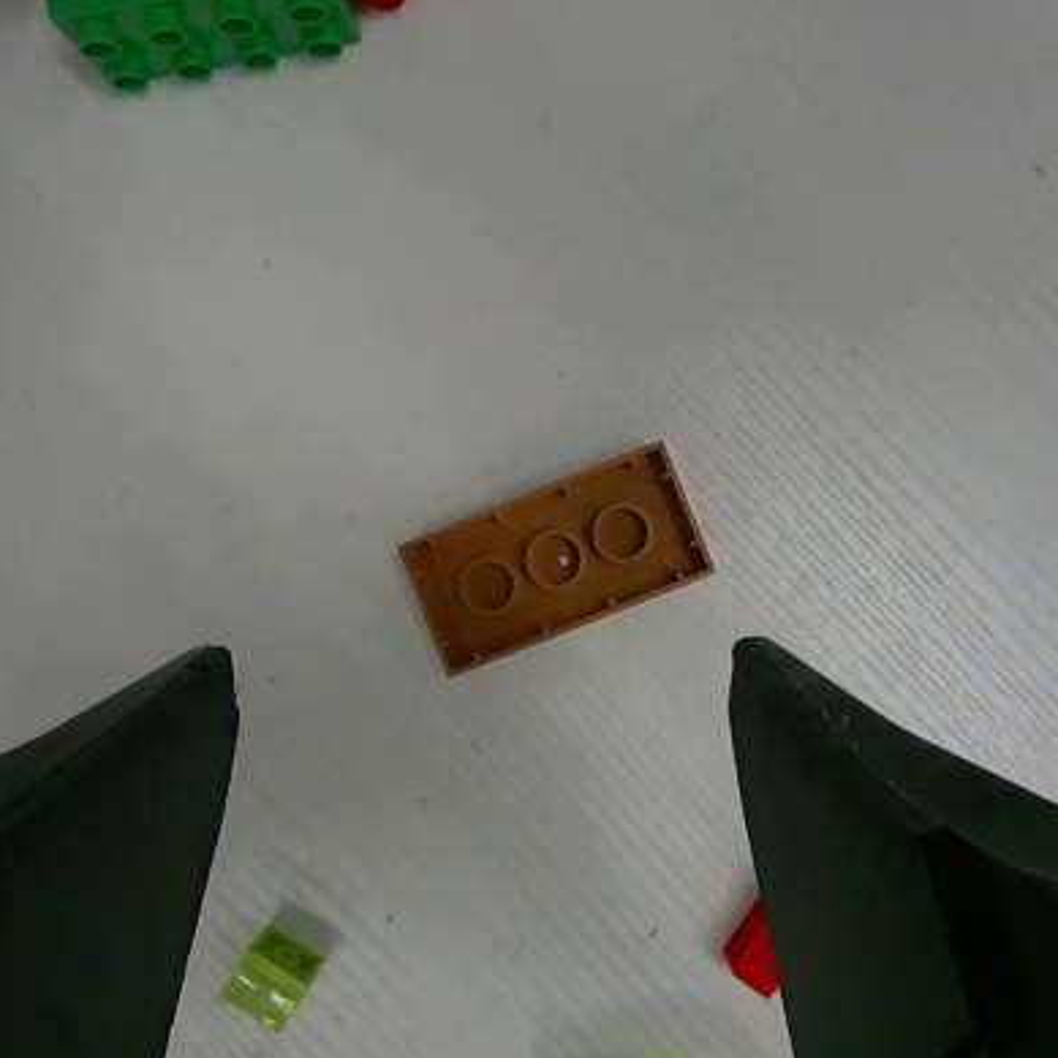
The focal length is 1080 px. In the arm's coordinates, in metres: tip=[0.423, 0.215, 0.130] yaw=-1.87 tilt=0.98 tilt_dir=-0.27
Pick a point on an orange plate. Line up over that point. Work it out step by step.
Orange plate: pixel (553, 556)
Spot straight below the gripper: (516, 654)
Offset right in the image ≈ 0.009 m
Offset up in the image ≈ 0.023 m
Image right, in the arm's axes = (cos(yaw), sin(yaw)) = (cos(-1.87), sin(-1.87)) = (-0.295, -0.956)
Image up, in the arm's axes = (-sin(yaw), cos(yaw)) = (0.956, -0.295)
Move = offset right · image right + offset up · image up = 0.009 · (-0.295, -0.956) + 0.023 · (0.956, -0.295) = (0.019, -0.015) m
Target = tip + move = (0.423, 0.215) + (0.019, -0.015) = (0.442, 0.200) m
Distance to move = √(0.019² + (-0.015)²) = 0.024 m
Lined up already (within 0.02 m)? 0.024 ≥ 0.02, so no
